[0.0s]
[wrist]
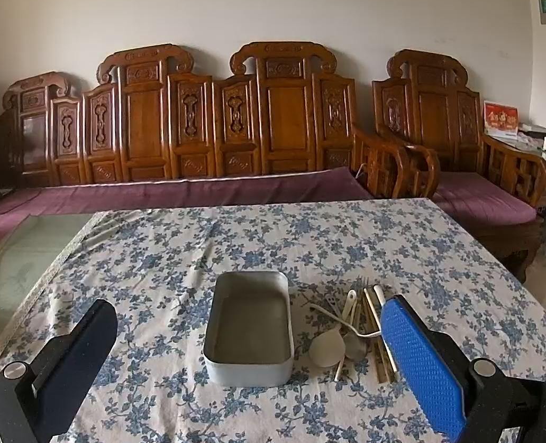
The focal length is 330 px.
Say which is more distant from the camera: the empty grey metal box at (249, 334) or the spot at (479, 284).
the spot at (479, 284)
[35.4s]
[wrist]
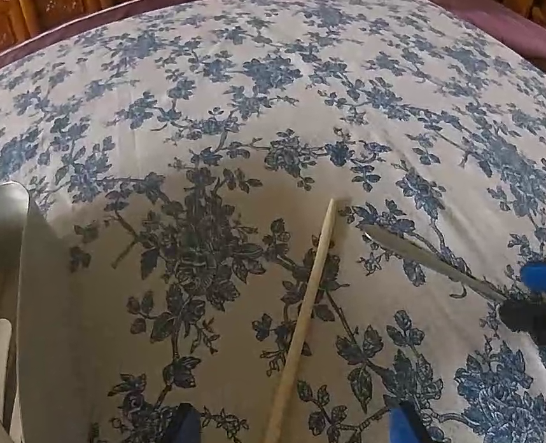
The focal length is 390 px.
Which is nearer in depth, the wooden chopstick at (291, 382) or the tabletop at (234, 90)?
the wooden chopstick
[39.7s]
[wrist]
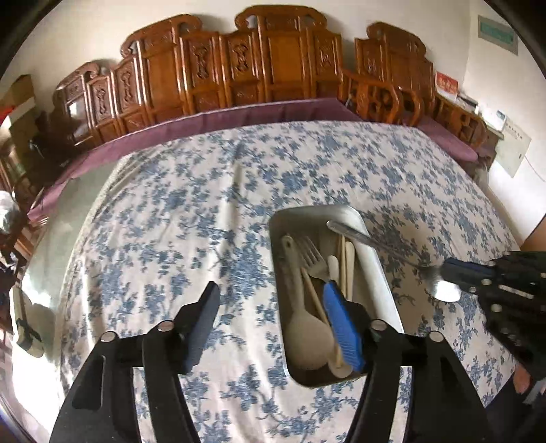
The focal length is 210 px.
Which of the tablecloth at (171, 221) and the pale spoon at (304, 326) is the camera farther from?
the tablecloth
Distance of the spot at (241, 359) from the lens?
approx. 20.4 cm
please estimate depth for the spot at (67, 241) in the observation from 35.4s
approx. 21.3 cm
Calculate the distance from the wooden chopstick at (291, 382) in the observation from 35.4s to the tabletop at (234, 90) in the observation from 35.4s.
approx. 24.3 cm
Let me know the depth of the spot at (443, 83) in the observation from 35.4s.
approx. 33.5 cm
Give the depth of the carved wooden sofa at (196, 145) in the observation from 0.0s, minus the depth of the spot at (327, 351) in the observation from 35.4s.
135.6 cm
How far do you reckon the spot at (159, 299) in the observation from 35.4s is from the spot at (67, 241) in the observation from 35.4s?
approx. 7.9 cm
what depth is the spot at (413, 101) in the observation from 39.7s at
approx. 62.6 cm
